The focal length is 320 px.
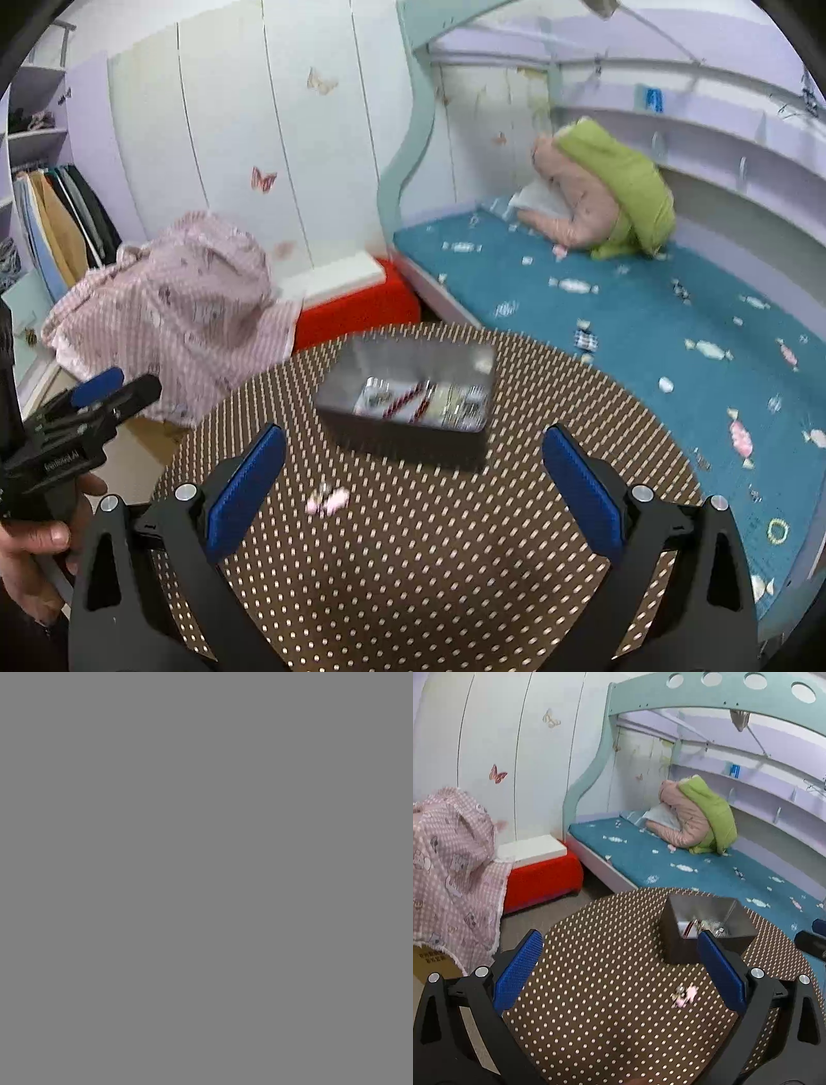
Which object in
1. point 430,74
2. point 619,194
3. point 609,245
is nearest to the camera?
point 619,194

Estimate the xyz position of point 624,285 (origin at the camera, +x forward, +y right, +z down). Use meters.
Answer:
(0.909, 0.728, -0.176)

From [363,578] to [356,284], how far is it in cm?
118.7

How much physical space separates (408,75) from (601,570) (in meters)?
1.697

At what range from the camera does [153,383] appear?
0.145m

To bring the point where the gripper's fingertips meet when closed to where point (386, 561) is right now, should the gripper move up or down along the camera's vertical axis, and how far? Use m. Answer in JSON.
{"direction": "down", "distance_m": 0.134}

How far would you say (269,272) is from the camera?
113.9 centimetres

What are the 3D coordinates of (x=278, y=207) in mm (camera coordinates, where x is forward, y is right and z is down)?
(1269, -606, -582)

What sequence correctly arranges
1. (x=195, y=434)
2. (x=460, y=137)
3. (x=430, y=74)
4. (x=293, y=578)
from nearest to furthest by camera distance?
(x=293, y=578)
(x=195, y=434)
(x=430, y=74)
(x=460, y=137)

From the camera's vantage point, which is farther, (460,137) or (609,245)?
(460,137)

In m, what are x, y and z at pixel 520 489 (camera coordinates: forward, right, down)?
(0.229, 0.089, 0.126)

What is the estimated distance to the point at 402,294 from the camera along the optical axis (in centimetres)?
134.5

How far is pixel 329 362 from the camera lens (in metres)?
0.400

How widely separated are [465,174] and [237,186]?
112.1 centimetres

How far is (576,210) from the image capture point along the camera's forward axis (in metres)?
1.056

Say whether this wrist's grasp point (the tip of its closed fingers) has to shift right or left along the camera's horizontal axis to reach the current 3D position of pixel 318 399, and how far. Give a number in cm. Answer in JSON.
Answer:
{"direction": "left", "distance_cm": 8.2}

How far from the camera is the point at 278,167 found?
116.9cm

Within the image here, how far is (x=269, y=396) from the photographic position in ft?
1.193

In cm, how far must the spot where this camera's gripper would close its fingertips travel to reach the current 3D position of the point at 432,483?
15.0

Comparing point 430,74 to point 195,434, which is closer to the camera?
point 195,434

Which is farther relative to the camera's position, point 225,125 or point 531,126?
point 531,126

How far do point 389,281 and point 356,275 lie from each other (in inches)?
5.57

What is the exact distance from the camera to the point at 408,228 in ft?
5.052

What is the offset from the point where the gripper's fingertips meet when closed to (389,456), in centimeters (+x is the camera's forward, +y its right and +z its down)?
(14.0, -2.2, 6.9)

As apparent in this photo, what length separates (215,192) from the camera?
1.102 metres

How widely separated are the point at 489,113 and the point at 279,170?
109.5 centimetres

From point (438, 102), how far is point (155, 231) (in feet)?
4.825
